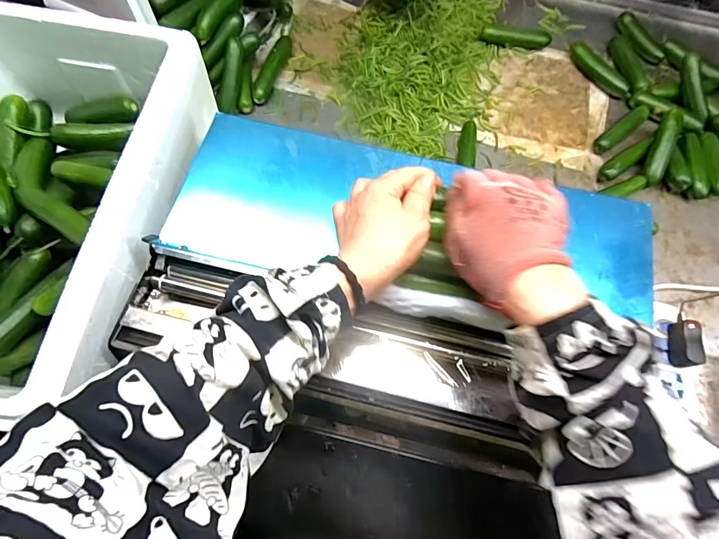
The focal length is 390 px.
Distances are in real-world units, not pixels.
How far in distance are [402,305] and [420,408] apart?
0.304 ft

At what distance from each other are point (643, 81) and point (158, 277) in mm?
807

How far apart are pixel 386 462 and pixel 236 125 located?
391mm

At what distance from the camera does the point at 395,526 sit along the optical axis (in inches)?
14.17

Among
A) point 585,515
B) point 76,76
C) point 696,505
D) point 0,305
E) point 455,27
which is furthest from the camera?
point 455,27

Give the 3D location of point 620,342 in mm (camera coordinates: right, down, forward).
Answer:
(160, 45, 241)

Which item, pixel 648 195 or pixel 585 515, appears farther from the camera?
pixel 648 195

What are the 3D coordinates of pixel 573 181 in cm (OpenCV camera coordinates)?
(34.1, -14.0, 62.7)

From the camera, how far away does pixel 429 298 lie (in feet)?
1.113

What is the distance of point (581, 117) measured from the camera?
2.214 feet

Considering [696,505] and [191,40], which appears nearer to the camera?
[696,505]

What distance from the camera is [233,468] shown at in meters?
0.253

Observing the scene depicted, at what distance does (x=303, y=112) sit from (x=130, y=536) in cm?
60.7

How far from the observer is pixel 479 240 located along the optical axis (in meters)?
0.291

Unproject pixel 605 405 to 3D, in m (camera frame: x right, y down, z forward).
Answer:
(0.152, 0.084, 0.242)

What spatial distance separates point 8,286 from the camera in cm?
45.1

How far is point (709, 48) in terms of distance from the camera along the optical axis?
75.9 cm

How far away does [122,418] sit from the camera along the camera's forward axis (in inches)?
8.58

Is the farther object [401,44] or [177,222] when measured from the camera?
[401,44]

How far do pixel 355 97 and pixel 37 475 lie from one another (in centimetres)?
62.6

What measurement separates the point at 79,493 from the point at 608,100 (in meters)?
0.855

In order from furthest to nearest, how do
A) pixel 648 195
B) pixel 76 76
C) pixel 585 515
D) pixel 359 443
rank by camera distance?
1. pixel 648 195
2. pixel 76 76
3. pixel 359 443
4. pixel 585 515

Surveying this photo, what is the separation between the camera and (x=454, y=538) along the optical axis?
1.205 ft
